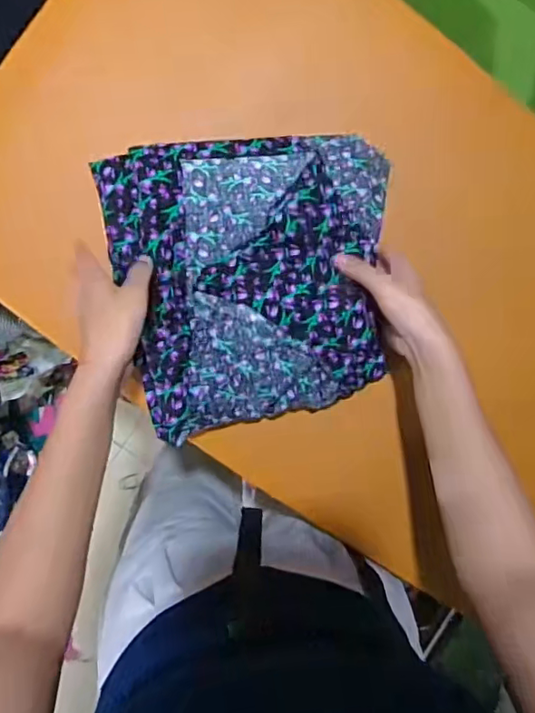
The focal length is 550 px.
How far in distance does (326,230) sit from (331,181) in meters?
0.04

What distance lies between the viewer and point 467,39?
1054 mm

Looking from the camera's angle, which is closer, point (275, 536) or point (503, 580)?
point (503, 580)

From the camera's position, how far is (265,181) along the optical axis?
51.2cm

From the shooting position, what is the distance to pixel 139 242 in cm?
50.1

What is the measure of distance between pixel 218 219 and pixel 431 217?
38.6 cm

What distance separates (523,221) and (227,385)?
44.3 centimetres

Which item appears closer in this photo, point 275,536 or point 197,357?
point 197,357

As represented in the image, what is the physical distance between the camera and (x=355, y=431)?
0.88 m

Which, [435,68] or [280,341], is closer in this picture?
[280,341]

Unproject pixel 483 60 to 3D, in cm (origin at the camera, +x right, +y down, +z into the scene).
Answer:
(41.9, -57.3, 106.9)

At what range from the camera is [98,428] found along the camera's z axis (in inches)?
16.34

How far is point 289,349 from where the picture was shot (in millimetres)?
489

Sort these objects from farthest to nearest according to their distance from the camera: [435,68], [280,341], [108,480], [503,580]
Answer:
[108,480] → [435,68] → [280,341] → [503,580]

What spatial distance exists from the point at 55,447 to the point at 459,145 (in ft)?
2.00

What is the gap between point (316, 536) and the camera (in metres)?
0.62

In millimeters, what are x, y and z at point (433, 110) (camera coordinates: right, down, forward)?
(215, -319, 714)

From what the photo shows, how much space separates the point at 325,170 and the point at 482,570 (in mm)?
366

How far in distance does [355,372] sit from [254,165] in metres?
0.22

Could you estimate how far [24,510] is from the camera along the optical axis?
38.1 centimetres

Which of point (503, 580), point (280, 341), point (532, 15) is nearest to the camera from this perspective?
point (503, 580)

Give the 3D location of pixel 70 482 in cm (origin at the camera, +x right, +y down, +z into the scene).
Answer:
(-14.1, 9.0, 39.5)

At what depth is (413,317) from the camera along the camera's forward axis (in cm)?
47.1
